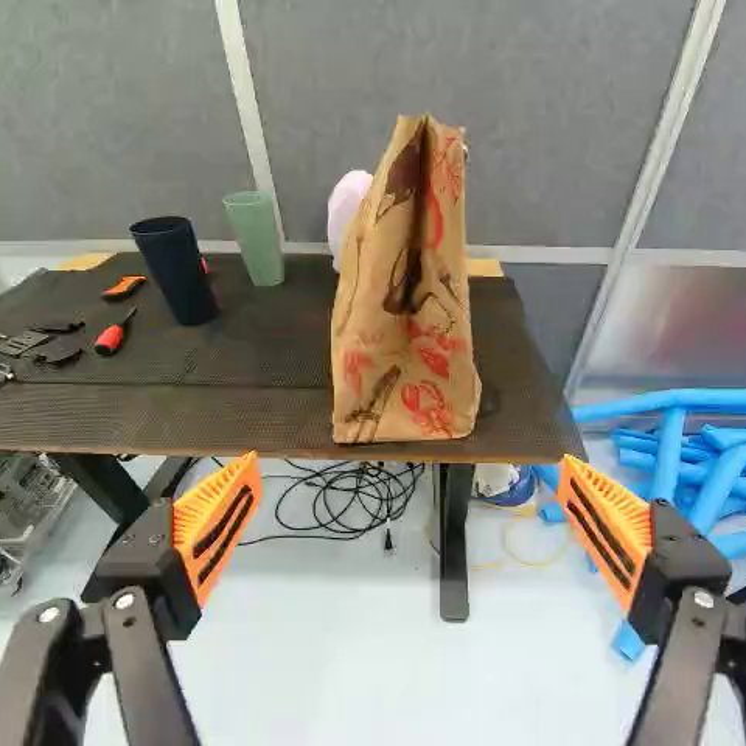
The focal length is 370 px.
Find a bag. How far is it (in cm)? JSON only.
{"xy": [404, 311], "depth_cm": 36.7}
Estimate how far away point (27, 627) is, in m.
0.093
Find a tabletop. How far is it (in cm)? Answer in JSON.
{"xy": [86, 397], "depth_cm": 52.5}
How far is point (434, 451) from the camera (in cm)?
45.7
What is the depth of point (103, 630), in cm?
9.8
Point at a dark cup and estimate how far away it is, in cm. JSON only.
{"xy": [174, 272], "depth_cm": 60.4}
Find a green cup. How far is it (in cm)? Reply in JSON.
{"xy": [255, 235], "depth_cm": 70.8}
